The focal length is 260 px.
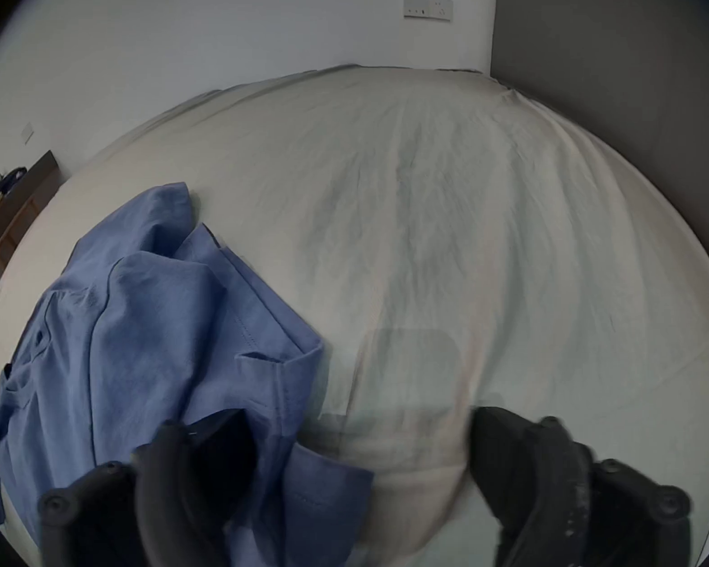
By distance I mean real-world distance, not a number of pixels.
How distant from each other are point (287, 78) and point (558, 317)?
97.2 centimetres

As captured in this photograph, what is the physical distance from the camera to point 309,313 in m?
0.14

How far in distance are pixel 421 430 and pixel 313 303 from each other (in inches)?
3.33

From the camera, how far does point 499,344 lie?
0.380 ft

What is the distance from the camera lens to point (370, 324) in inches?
5.05

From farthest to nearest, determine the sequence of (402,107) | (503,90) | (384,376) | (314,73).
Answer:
(314,73)
(503,90)
(402,107)
(384,376)

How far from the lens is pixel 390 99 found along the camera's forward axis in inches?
15.47

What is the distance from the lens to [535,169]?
8.86 inches

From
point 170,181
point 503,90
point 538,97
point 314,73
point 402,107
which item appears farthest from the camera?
point 314,73

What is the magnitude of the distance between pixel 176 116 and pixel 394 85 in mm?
694

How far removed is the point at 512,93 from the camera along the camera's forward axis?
528 millimetres

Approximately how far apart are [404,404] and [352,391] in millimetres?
24

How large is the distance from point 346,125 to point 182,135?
38.0cm

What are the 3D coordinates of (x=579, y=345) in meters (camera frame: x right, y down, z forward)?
(0.131, 0.035, 0.108)

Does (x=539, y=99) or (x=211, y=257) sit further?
(x=539, y=99)

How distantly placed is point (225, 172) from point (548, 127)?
553 millimetres

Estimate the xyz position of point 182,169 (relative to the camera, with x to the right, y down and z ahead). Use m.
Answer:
(-0.233, -0.155, 0.276)

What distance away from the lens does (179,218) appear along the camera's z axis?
255mm

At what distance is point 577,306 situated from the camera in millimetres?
123

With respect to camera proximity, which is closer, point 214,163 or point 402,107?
point 214,163

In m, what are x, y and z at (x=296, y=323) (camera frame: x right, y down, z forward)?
(-0.039, 0.027, 0.168)

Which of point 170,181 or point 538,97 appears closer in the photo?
point 170,181

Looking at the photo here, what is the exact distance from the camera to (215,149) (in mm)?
303
